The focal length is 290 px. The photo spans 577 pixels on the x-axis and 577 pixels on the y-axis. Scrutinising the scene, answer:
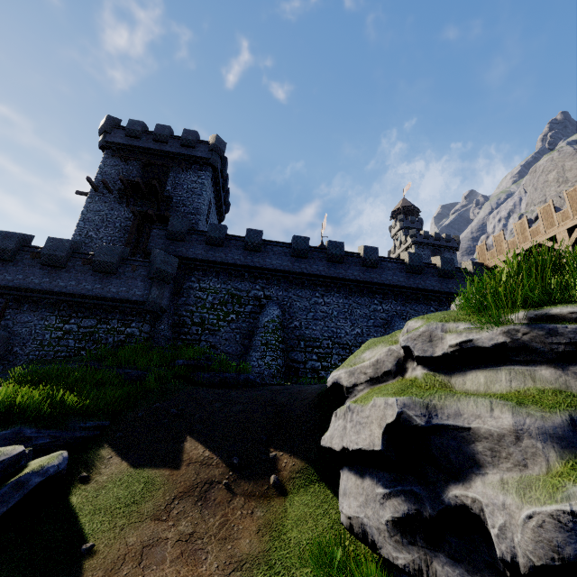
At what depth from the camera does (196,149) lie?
28062 mm

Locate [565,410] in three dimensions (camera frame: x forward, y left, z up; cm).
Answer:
(372, -357, -157)

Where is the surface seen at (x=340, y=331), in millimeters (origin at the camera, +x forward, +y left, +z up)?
(22750, -4088, -3377)

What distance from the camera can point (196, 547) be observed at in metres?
6.24

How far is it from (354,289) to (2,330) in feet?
76.0

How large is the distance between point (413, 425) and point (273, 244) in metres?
20.3

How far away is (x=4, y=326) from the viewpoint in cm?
1692

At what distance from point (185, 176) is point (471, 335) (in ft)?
93.0

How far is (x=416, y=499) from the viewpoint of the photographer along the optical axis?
4.45 m

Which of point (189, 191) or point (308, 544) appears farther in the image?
point (189, 191)

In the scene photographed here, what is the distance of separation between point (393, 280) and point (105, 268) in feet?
70.0

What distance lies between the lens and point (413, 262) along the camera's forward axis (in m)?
24.6

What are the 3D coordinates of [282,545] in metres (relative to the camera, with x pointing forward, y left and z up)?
(6.63, 0.13, -5.91)

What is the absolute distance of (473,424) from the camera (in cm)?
408

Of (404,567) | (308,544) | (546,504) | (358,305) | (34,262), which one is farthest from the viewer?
(358,305)

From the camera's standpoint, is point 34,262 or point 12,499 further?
point 34,262

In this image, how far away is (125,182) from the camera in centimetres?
2438

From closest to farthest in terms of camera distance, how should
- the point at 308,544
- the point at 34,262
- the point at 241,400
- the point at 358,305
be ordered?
1. the point at 308,544
2. the point at 241,400
3. the point at 34,262
4. the point at 358,305

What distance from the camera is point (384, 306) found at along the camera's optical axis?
24000 millimetres

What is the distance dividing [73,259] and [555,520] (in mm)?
22870

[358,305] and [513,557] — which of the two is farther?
[358,305]

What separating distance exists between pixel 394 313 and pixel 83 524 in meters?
22.3

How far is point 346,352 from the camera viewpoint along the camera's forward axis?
22.3 metres
